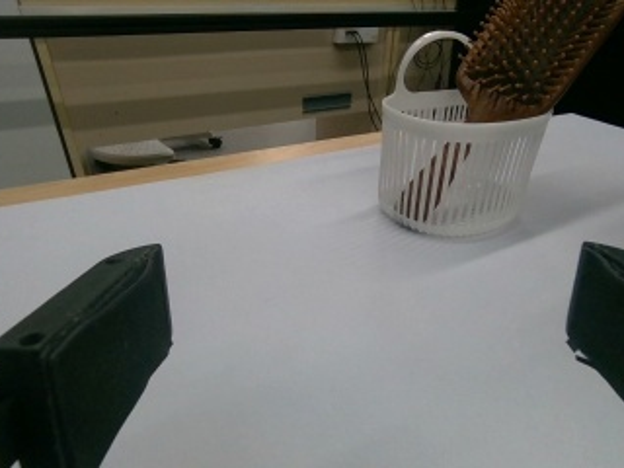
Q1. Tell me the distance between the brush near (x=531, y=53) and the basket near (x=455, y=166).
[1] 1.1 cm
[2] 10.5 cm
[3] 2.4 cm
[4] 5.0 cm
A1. [2] 10.5 cm

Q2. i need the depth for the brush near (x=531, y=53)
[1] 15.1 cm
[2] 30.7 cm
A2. [2] 30.7 cm

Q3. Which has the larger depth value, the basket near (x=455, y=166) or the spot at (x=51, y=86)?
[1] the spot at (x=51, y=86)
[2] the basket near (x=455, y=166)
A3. [1] the spot at (x=51, y=86)

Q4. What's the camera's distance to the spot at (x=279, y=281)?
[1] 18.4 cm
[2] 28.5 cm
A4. [2] 28.5 cm

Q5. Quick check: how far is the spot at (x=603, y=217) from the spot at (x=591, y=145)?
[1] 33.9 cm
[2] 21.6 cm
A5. [2] 21.6 cm

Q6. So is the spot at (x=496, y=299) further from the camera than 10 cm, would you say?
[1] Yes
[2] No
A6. [1] Yes

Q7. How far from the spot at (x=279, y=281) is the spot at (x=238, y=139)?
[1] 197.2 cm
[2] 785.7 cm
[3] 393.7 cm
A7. [1] 197.2 cm

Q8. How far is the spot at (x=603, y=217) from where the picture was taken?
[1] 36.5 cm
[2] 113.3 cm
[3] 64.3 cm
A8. [1] 36.5 cm

